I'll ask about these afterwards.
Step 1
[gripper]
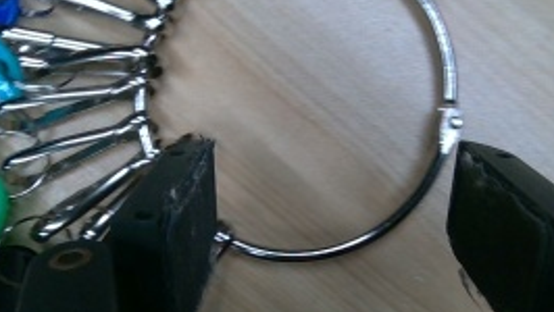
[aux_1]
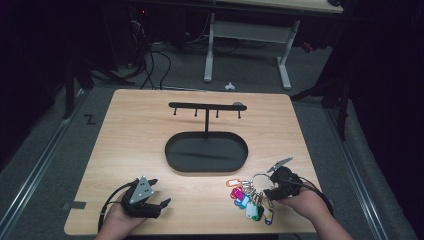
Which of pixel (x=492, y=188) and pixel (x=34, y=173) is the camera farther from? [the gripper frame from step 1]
Pixel (x=34, y=173)

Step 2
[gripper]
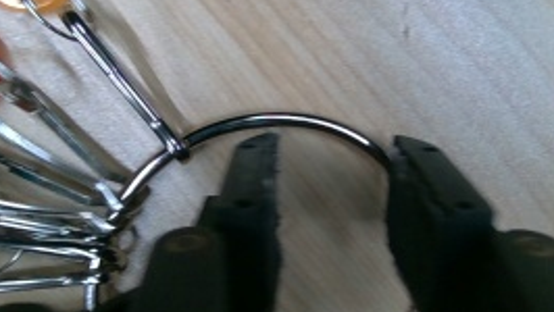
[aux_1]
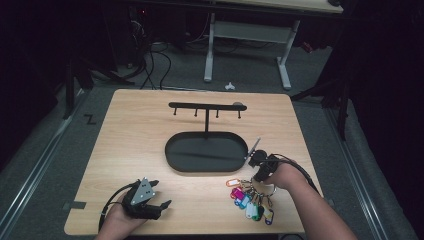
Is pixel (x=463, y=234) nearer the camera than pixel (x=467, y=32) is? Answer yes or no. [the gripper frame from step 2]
Yes

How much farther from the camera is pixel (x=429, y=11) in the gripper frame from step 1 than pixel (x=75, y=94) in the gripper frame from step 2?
2.1 cm

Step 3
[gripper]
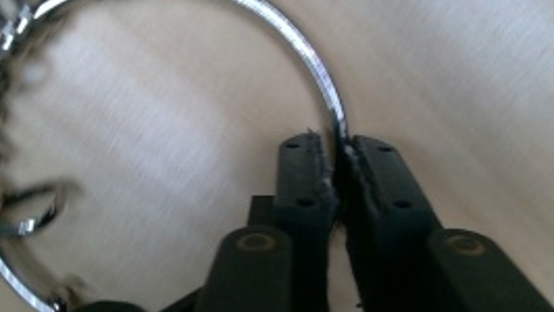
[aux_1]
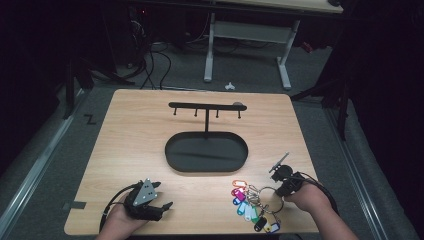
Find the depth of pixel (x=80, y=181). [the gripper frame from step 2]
Around 10.7 cm

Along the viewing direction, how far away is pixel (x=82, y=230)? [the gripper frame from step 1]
Around 11.8 cm

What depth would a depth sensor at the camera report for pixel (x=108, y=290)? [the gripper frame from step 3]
Around 11.7 cm

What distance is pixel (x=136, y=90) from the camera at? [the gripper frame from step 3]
Around 10.5 cm

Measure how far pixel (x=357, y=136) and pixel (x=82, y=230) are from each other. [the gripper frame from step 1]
Around 7.7 cm

